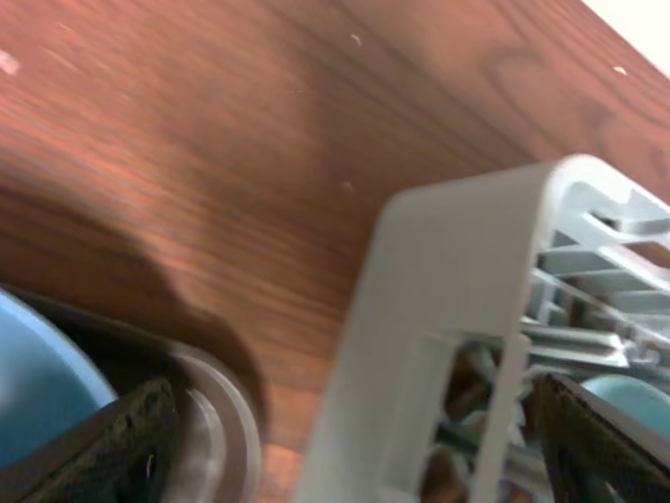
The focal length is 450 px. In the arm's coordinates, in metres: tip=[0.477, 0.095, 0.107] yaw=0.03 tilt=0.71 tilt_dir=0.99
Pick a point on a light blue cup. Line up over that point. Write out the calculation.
Light blue cup: pixel (4, 384)
Where the gripper would land: (231, 361)
Gap right in the image ≈ -0.078 m
Gap up in the image ≈ -0.004 m
Image right, in the arm's axes = (cos(yaw), sin(yaw)) = (cos(0.03), sin(0.03)) = (1.000, 0.030)
Image up, in the arm's axes = (-sin(yaw), cos(yaw)) = (-0.030, 1.000)
Move = gap right × image right + gap up × image up = -0.078 × (1.000, 0.030) + (-0.004) × (-0.030, 1.000) = (-0.078, -0.006) m
Goal = tip + move = (0.477, 0.095) + (-0.078, -0.006) = (0.399, 0.089) m
Length of the move = √((-0.078)² + (-0.006)²) = 0.078 m
Lined up before moving (within 0.02 m)? 0.078 ≥ 0.02, so no
